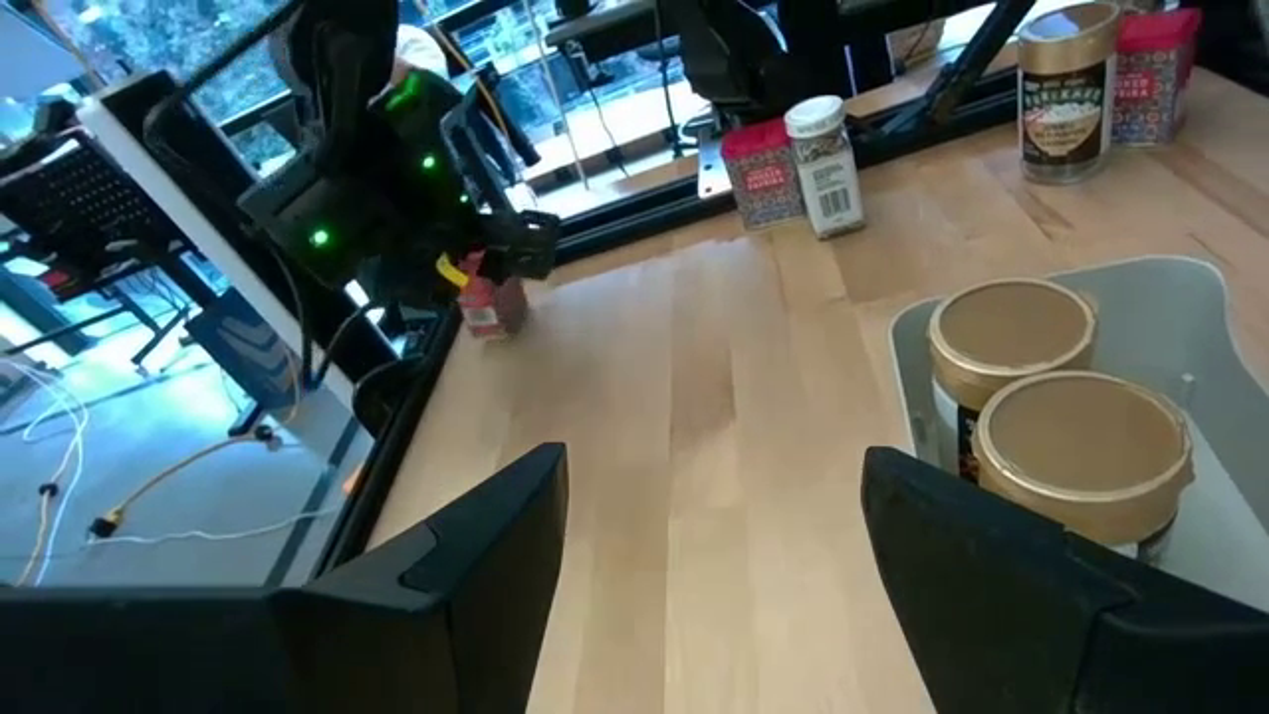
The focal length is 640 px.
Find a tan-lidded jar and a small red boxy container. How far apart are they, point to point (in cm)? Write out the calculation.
Tan-lidded jar: pixel (1081, 437), depth ≈ 20.7 cm
Small red boxy container: pixel (764, 187), depth ≈ 58.1 cm
Offset across the image ≈ 18.6 cm
Depth offset = 58.1 - 20.7 = 37.4 cm
Straight-line distance = √(offset across the image² + depth offset²) = √(18.6² + 37.4²) = 41.8 cm
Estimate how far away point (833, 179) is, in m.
0.509
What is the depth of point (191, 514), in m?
2.316
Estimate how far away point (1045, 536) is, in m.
0.071
